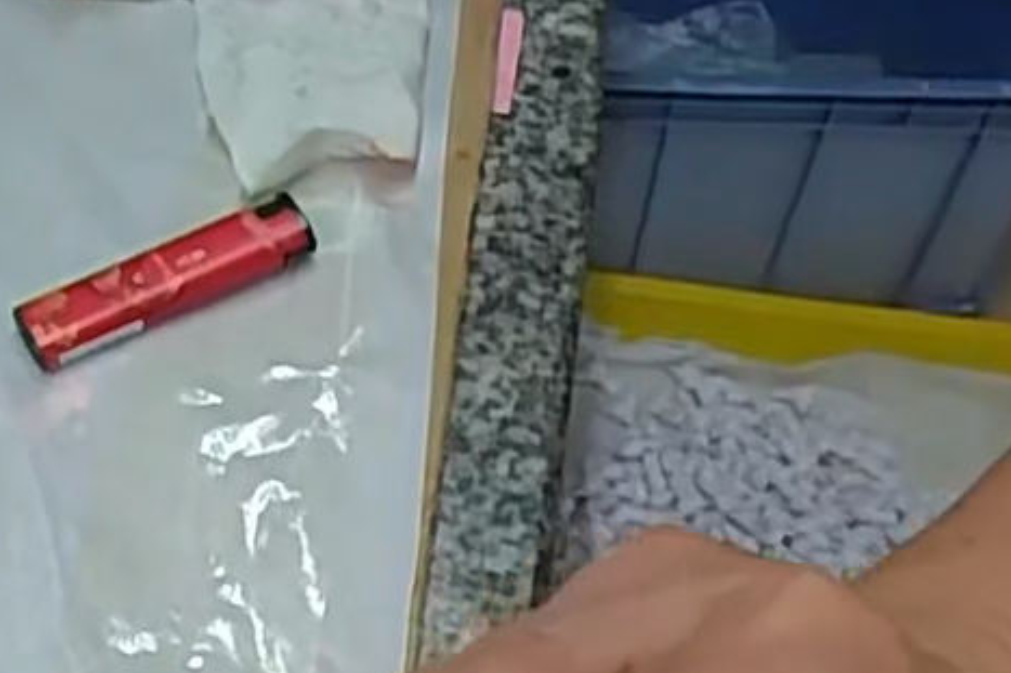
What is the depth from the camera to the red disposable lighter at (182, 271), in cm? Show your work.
Edges: (24, 344), (307, 220)
True size across the line of sight ≈ 7.6 cm
Size in pixels = sqrt((307 - 24)^2 + (344 - 220)^2) = 309 px
Focal length ≈ 1450 px
Distance from the camera = focal length * true size / size in pixels = 1450 * 7.6 / 309 = 35.7 cm
